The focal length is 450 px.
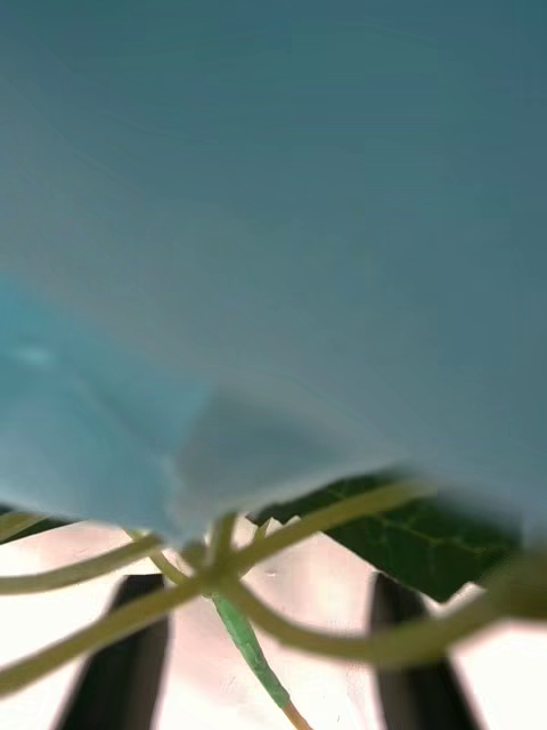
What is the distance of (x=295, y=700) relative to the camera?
134 mm

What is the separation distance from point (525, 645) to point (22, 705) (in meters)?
0.149

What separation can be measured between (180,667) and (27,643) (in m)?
0.044

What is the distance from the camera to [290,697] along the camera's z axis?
0.439 ft

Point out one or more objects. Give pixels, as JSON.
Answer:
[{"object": "thin green stem", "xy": [246, 639]}, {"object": "blue bloom", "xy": [227, 285]}]

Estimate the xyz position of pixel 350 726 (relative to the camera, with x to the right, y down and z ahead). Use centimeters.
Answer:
(2.4, 11.1, 13.5)

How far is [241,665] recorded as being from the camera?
5.13 inches

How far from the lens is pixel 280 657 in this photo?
0.130 meters

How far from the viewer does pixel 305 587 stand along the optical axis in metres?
0.125

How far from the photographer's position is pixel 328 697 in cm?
13.4

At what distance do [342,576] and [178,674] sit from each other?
0.186 feet

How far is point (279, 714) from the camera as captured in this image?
13.5 centimetres

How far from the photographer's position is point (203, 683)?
0.130m

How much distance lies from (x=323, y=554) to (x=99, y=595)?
0.063 m

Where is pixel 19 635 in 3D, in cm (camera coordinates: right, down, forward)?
(-7.1, 7.7, 12.5)
